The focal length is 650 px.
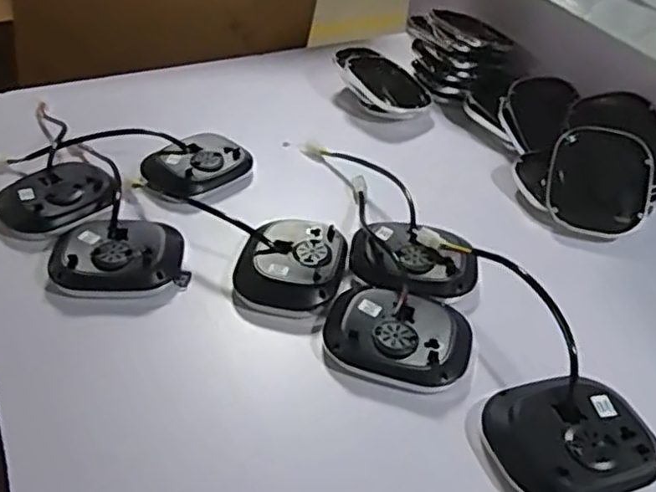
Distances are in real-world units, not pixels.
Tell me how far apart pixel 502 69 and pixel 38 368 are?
77.5cm

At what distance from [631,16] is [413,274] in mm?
398

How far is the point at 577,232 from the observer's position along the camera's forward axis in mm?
810

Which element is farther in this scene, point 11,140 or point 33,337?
point 11,140

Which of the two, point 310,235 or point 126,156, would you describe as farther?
point 126,156

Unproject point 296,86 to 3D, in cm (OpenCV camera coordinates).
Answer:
(-5.2, -26.1, 106.8)

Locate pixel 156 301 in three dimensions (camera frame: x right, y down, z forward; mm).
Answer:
(-181, 59, 681)

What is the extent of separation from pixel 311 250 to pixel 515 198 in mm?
319

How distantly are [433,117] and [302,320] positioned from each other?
1.567ft

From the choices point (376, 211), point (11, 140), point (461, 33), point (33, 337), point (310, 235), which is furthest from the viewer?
point (461, 33)

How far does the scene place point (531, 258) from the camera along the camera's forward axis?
0.81 metres

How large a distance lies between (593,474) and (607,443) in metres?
0.03

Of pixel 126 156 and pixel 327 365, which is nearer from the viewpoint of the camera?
pixel 327 365

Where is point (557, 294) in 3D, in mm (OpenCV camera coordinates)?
(273, 57, 794)

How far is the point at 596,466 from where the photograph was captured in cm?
53.3

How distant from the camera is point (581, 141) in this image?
0.83 m

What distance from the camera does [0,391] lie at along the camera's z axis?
0.58m

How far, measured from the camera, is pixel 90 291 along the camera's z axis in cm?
67.7

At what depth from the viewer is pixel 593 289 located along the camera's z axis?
2.584 feet

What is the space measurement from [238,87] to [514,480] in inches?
29.22

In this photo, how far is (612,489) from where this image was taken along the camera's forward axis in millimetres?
529

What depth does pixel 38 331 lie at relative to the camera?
634 millimetres

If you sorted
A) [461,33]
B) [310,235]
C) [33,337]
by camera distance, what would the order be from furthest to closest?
[461,33] → [310,235] → [33,337]
